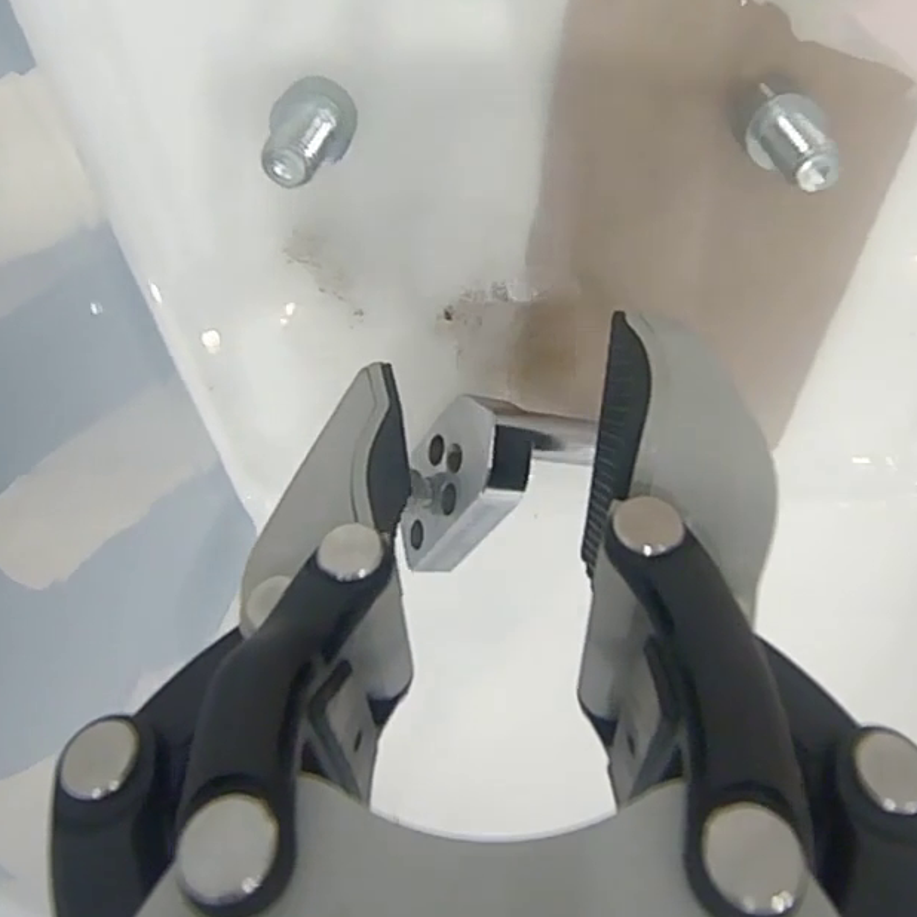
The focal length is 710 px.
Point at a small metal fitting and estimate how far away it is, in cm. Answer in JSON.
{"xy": [310, 123], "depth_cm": 11.0}
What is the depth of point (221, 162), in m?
0.118
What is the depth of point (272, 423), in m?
0.158
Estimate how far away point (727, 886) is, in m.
0.054
